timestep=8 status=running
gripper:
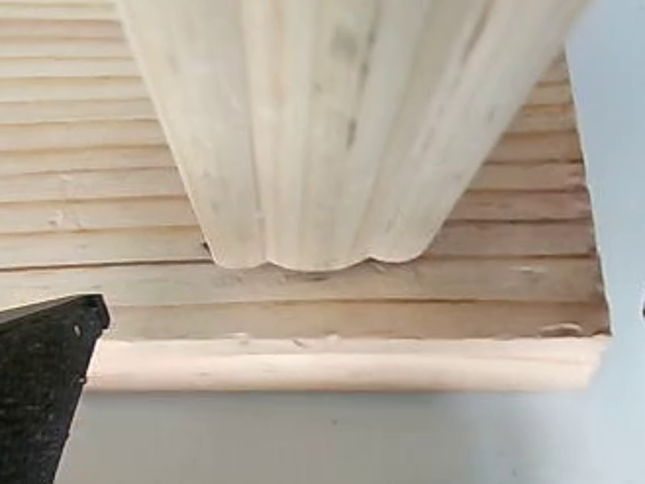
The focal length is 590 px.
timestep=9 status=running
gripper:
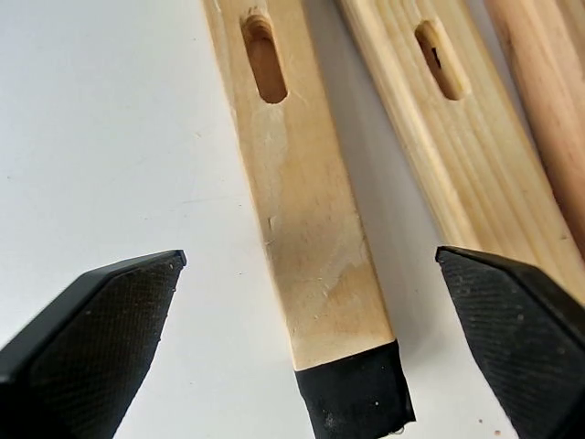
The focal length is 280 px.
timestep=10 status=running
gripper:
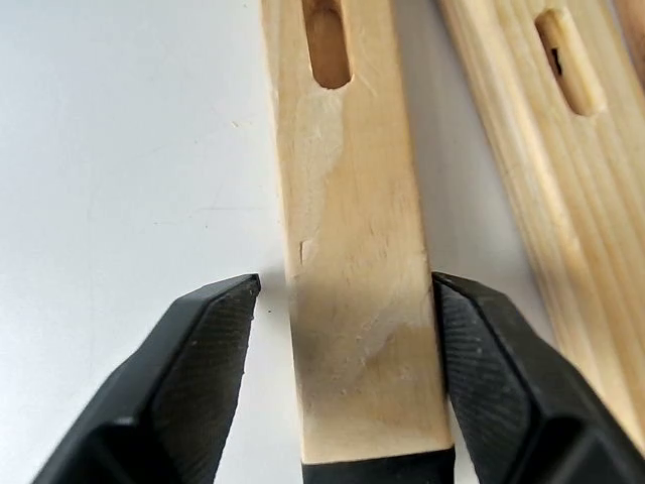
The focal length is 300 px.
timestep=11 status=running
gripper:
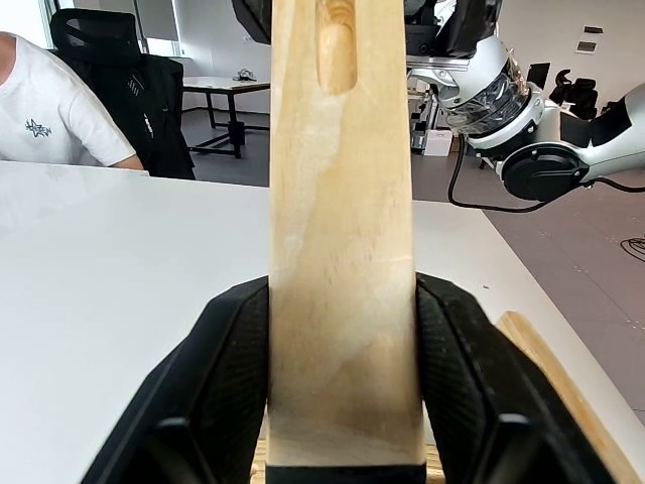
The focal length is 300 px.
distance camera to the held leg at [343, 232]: 82mm
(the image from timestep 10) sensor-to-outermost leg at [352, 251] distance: 83mm
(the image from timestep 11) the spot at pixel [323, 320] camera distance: 78mm
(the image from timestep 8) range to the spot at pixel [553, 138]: 115mm
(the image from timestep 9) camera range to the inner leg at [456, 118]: 114mm
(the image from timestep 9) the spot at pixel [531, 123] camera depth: 132mm
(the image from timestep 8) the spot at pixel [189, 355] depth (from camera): 110mm
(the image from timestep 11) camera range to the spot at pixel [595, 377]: 294mm
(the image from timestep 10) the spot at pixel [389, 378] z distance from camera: 80mm
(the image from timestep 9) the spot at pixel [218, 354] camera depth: 121mm
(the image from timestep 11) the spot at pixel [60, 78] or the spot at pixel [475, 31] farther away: the spot at pixel [60, 78]
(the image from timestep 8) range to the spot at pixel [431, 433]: 118mm
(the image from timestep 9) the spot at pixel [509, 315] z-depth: 65mm
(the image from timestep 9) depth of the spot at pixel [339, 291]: 104mm
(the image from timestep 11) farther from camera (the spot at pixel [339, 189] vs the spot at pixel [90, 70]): the spot at pixel [90, 70]
